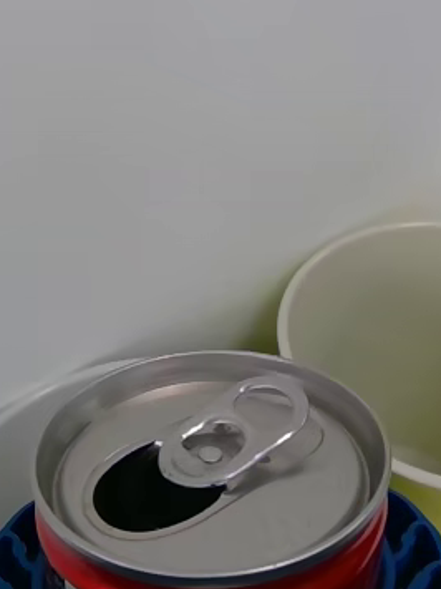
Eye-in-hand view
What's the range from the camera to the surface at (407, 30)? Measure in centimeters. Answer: 36.8 cm.
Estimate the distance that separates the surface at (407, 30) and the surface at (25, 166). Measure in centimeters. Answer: Roughly 23.1 cm in a straight line.
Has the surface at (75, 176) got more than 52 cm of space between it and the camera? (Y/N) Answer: N
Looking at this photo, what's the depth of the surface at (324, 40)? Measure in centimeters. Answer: I'd say 33.8 cm.
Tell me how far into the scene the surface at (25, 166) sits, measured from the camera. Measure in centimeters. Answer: Maybe 28.1 cm.
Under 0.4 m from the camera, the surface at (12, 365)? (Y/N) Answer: Y
